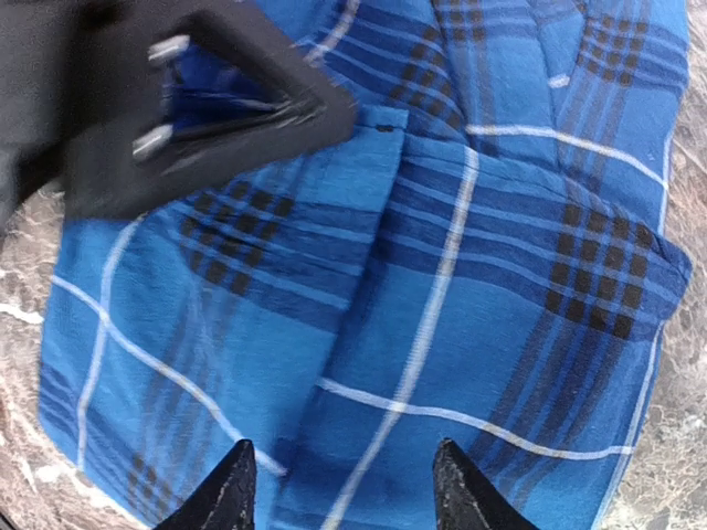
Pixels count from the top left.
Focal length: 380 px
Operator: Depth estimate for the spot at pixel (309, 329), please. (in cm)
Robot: Roughly 11.1 centimeters.
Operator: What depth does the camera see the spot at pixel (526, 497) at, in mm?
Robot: Roughly 105 millimeters.
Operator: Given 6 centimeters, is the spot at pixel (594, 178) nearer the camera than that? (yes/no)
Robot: No.
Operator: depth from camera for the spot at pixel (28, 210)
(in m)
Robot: Roughly 0.200 meters.
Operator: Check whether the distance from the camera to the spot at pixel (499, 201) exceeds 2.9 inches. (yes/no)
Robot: Yes.
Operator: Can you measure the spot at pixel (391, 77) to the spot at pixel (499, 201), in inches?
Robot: Roughly 2.6 inches.
